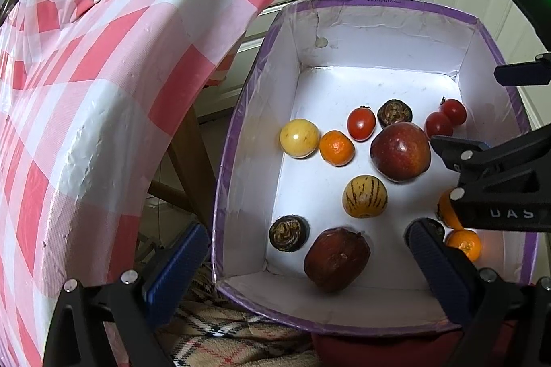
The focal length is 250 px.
Input: If the image were flipped only top to bottom, which side of the dark round fruit at (436, 125) would the orange at (336, 146) be on, left or right?
Output: left
Input: Looking through the camera, which side of the yellow fruit at (300, 136) does the dark round fruit at (436, 125) sit on, left or right?
Output: right
